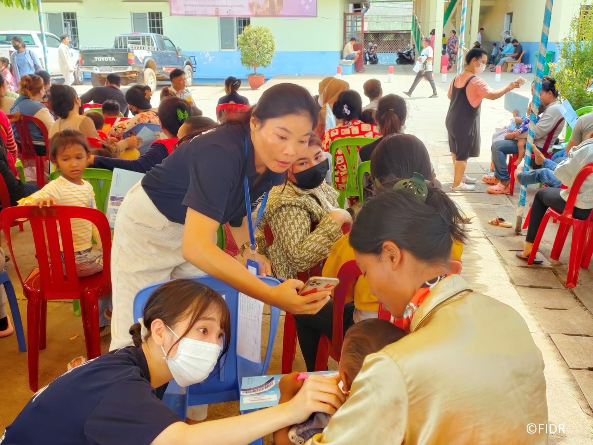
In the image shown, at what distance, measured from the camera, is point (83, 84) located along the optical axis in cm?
1725

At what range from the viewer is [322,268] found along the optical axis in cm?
251

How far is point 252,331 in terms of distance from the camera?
1.82 m

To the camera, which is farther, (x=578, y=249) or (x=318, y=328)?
(x=578, y=249)

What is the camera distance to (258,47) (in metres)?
16.6

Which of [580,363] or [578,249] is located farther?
[578,249]

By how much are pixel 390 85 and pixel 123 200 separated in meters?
15.9

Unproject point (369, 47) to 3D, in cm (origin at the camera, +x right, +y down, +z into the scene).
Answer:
(387, -932, 2836)

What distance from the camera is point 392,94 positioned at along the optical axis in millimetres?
4359

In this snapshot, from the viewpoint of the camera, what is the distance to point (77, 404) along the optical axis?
1237mm

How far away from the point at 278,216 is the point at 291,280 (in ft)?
2.68

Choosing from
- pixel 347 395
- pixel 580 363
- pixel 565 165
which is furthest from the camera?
pixel 565 165

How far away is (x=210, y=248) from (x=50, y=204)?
1.20 m

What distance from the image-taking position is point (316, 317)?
7.53ft

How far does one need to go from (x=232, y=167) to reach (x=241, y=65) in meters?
17.9

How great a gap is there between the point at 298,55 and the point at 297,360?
17.1 m

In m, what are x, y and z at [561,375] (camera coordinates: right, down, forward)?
(1.33, 0.77, 2.66)

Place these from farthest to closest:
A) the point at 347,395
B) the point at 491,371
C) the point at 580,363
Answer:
the point at 580,363
the point at 347,395
the point at 491,371

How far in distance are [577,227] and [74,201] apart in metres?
3.27

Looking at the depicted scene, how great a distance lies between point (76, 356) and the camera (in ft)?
9.48

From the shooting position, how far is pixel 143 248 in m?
1.95

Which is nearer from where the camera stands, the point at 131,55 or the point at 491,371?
the point at 491,371

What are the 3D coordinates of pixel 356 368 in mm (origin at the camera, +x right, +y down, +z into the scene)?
(140, 339, 1230)
